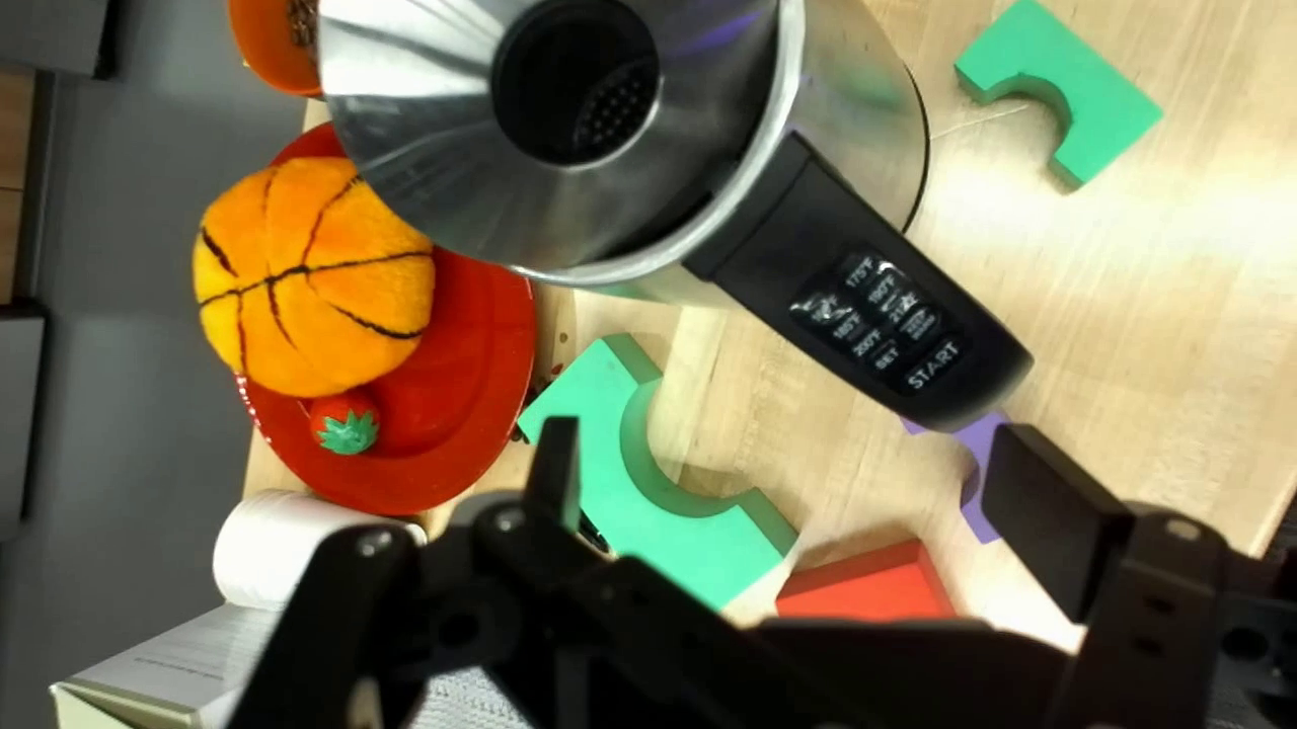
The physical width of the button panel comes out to 1.0 inches.
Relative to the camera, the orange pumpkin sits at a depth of 15.7 inches.
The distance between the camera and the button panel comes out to 7.5 inches.
